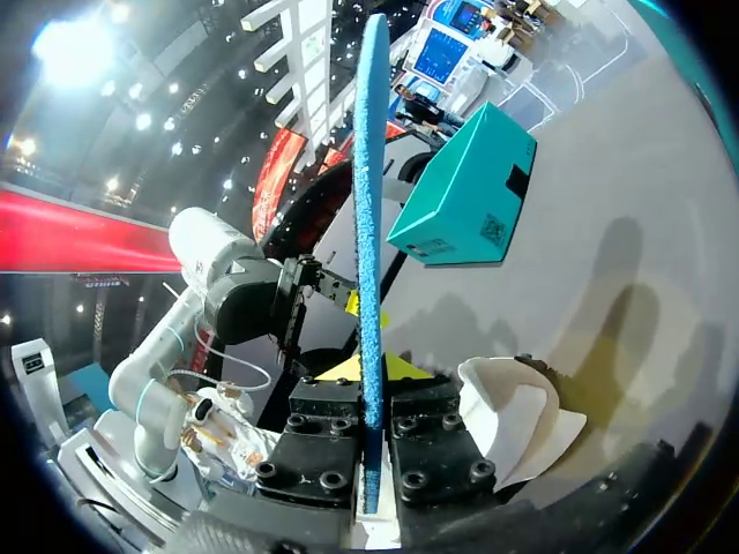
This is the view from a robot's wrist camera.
Give the depth of the spot at (x=411, y=158) relative to the camera. [meters] Digits only.
2.748
depth of the spot at (x=297, y=207)
[meters] Digits only.
2.515
the depth at the insole at (x=370, y=230), in meters? Digits only.
0.072
Give me the depth of the spot at (x=389, y=196). [meters] Digits only.
0.891
Find the distance between the insole at (x=370, y=230) and the spot at (x=494, y=373). [meters] Digits only.
0.133
What's the range from the camera to the spot at (x=256, y=268), in meters? Digits only.
0.245
Estimate depth: the spot at (x=278, y=83). [meters] Digits only.
5.084
